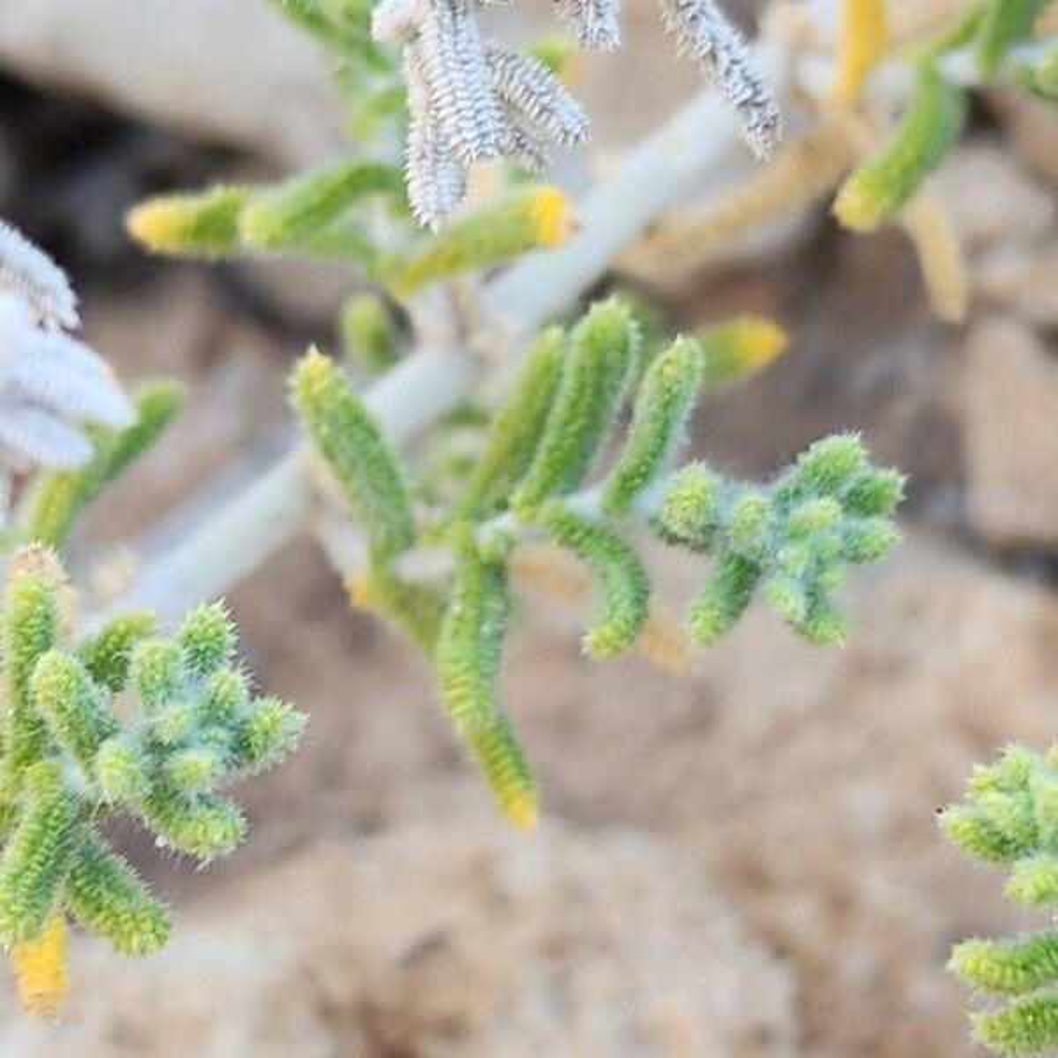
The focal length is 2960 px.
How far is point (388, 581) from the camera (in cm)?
13.3
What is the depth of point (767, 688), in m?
0.153
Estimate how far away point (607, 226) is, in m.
0.145
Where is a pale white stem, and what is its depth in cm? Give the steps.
Pixel: (452, 367)
Edges: (97, 616), (780, 71)
Apparent size = sqrt((780 - 97)^2 + (616 - 71)^2) = 874 px
Physical size ≈ 4.2 cm
Depth = focal length * physical size / apparent size = 2960 * 4.2 / 874 = 14.2 cm
